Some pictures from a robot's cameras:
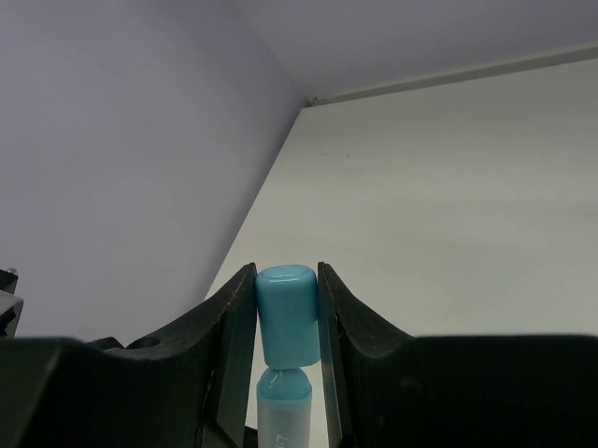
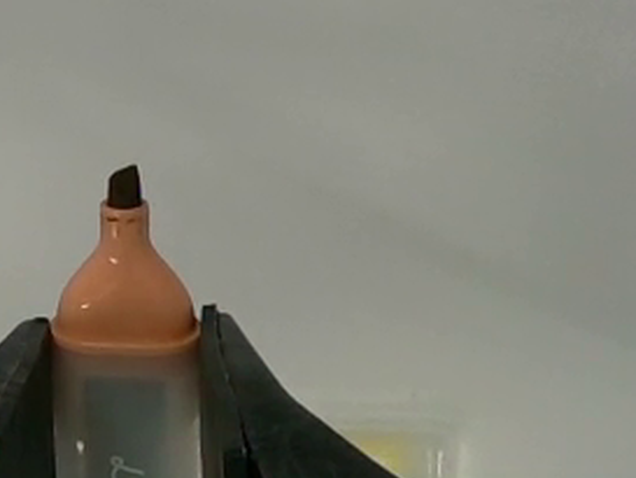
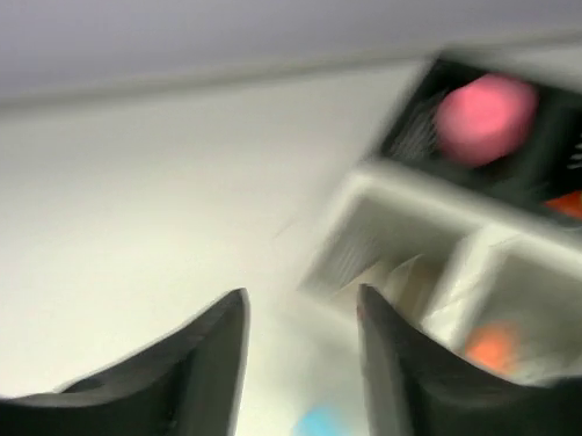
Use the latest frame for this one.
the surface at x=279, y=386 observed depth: 14.6 in
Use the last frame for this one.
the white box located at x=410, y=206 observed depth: 11.1 in
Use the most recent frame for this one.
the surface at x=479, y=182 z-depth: 10.7 in
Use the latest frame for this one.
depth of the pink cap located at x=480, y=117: 10.6 in
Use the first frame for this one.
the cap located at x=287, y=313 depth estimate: 5.6 in
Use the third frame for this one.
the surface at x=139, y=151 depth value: 21.4 in
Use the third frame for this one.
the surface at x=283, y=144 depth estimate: 19.3 in
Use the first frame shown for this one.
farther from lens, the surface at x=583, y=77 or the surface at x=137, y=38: the surface at x=137, y=38
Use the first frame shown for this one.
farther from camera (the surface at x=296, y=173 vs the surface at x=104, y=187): the surface at x=296, y=173
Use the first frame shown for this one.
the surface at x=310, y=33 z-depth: 26.3 in
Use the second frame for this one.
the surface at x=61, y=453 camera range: 5.5 in
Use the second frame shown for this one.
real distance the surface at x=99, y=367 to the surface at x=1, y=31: 19.5 in
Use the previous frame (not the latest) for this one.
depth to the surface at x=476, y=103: 15.3 in
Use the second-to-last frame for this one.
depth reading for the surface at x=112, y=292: 5.3 in
